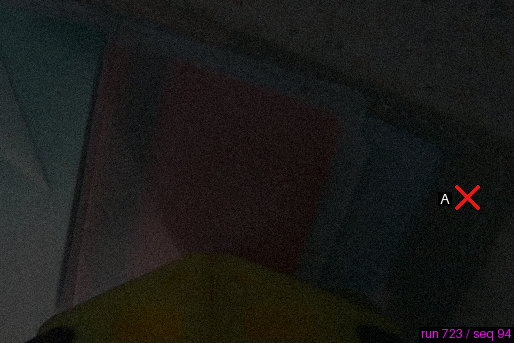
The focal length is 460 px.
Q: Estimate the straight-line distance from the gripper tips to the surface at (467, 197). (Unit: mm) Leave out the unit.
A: 50
